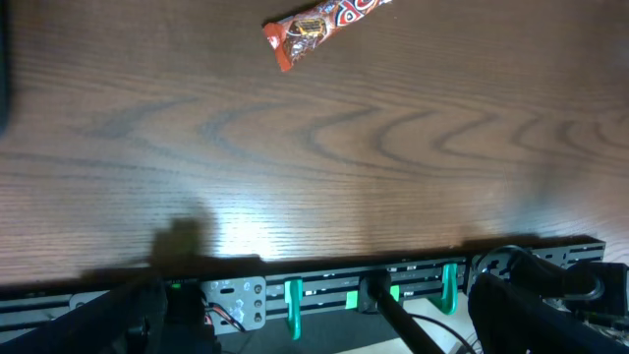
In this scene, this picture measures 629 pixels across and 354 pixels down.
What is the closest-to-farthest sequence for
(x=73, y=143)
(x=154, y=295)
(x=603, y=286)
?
(x=154, y=295) < (x=73, y=143) < (x=603, y=286)

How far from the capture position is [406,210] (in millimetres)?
449

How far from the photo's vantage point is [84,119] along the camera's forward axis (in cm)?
32.2

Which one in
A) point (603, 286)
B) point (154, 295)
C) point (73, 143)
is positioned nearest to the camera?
point (154, 295)

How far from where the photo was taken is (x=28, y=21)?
0.30 m

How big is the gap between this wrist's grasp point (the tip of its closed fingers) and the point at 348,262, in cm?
35.4

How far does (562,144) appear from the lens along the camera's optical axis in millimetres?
511

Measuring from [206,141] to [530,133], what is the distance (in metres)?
0.47

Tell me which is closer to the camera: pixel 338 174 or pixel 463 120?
pixel 338 174

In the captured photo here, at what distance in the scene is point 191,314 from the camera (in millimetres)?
349

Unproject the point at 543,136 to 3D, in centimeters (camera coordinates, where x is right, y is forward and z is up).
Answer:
(35.7, 49.7, 6.5)

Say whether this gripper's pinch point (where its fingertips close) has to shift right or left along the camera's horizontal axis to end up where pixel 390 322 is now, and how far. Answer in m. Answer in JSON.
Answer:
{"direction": "right", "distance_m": 0.085}

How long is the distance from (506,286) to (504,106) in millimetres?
465

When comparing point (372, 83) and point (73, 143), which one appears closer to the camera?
point (73, 143)

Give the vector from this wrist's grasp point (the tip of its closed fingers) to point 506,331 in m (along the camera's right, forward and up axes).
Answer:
(0.049, -0.015, -0.005)

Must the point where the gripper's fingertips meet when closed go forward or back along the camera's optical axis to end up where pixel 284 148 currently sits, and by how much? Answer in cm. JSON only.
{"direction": "forward", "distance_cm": 29.0}

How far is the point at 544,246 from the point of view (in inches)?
20.82

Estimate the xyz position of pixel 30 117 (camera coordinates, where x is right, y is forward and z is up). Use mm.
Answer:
(-280, 309, 59)

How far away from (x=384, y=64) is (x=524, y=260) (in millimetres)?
352

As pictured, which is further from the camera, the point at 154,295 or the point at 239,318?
the point at 239,318

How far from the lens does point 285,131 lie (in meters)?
0.38

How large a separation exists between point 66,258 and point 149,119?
17.4 cm

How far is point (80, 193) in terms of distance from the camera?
13.07 inches

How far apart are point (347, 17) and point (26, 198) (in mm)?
390

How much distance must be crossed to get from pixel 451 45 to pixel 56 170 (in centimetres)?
48.8

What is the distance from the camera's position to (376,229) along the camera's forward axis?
1.446ft

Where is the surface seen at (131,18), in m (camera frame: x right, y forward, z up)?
(-0.187, 0.318, 0.160)
